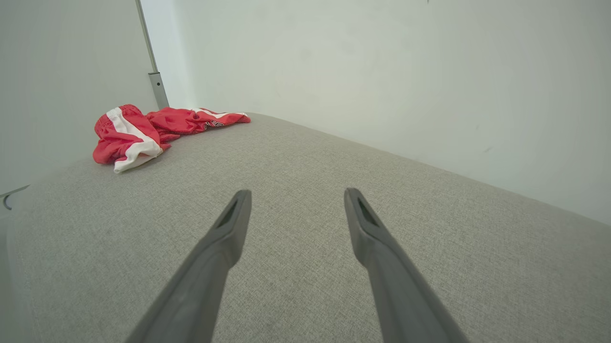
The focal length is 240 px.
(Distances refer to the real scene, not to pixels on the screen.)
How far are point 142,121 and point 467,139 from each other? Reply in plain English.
Measured point to point, point 142,121 and point 467,139 are 24.5 inches apart.
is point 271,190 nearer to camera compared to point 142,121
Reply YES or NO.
YES
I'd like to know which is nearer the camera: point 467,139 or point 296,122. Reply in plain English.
Of point 467,139 and point 296,122, the lower depth value goes to point 467,139.
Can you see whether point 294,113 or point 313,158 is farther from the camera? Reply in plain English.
From the camera's viewpoint, the farther of point 294,113 and point 313,158 is point 294,113.
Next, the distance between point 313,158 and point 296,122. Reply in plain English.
Taking depth into account, point 313,158 and point 296,122 are 16.4 inches apart.
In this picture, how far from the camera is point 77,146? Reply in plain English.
The range from the camera to point 77,146 is 33.5 inches.
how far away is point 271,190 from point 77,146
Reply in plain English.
The real-world distance between point 77,146 and point 271,190 is approximately 39.8 inches.
